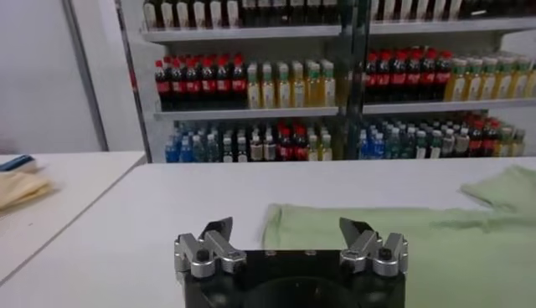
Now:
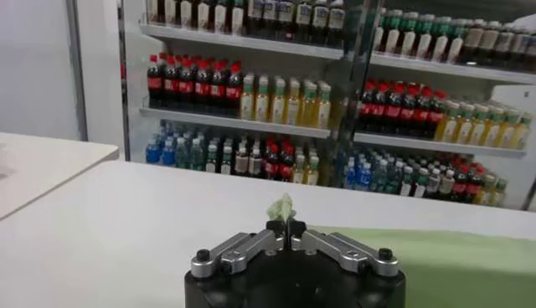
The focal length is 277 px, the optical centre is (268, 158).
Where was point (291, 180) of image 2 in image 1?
[307, 160]
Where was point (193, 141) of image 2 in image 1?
[208, 136]
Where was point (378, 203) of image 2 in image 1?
[390, 169]
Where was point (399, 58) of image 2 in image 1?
[398, 23]
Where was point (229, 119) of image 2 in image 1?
[238, 111]
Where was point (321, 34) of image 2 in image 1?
[317, 13]
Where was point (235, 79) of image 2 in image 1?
[239, 71]
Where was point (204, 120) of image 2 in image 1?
[216, 116]
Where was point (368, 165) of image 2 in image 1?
[381, 135]
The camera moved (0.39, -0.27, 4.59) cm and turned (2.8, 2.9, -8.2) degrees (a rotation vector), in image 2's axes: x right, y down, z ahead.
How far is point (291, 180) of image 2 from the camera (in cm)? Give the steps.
Match in image 1: (307, 160)
Lens distortion: small
With the camera's turn undone = (307, 160) rotated by (-2.8, -2.9, 8.2) degrees = (291, 178)
Shift in y = 178 − 180 = -2 px, too small to triangulate
Depth by eye ≈ 140.1 cm
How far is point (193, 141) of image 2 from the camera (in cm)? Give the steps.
Match in image 1: (208, 136)
Lens distortion: small
With the camera's turn undone = (208, 136) rotated by (-2.8, -2.9, 8.2) degrees = (196, 140)
Shift in x = 196 − 193 = 3 px, too small to triangulate
Depth by eye ≈ 135.2 cm
